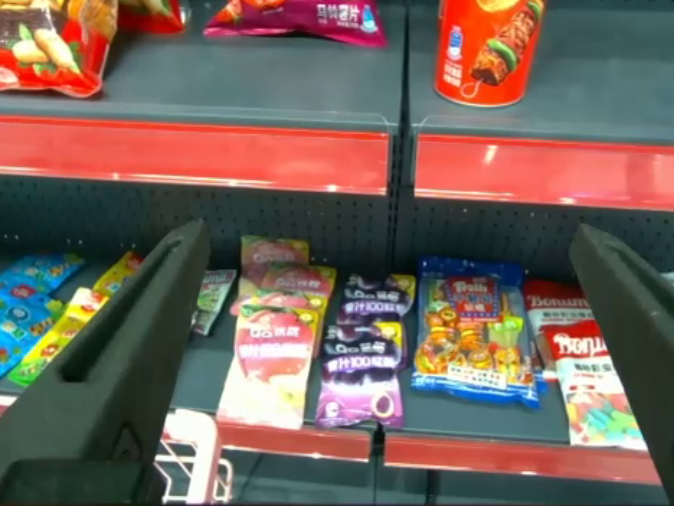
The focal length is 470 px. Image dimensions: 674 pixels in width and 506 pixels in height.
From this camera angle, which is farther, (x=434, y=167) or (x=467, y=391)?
(x=467, y=391)

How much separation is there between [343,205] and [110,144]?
416 millimetres

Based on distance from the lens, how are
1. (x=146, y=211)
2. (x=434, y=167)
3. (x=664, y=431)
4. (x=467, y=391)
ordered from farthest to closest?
(x=146, y=211) → (x=467, y=391) → (x=434, y=167) → (x=664, y=431)

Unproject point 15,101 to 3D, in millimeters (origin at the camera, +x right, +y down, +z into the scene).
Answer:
(-229, -108, 344)

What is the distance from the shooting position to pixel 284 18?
1.389 feet

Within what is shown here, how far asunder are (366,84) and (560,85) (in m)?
0.144

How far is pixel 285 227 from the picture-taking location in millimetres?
747

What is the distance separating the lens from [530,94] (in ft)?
1.084

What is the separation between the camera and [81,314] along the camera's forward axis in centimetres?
71.8

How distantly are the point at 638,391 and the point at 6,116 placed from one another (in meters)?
0.398

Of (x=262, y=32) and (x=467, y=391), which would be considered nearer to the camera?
(x=262, y=32)

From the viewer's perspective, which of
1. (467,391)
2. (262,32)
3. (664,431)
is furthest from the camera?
(467,391)

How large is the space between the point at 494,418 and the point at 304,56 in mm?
471

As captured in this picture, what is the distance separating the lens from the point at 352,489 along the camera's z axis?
2.921 feet

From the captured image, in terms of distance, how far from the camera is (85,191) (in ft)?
2.427

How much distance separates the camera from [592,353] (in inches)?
23.58

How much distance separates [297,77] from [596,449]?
21.31 inches

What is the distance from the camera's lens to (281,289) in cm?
71.8

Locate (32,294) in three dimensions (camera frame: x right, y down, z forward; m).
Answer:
(-0.485, 0.067, 0.763)

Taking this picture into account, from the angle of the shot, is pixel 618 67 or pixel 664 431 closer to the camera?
pixel 664 431

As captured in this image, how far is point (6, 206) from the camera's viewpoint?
2.546 feet

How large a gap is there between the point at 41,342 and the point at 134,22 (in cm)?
48.7

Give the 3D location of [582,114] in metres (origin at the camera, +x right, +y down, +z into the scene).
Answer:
(0.161, -0.091, 0.301)
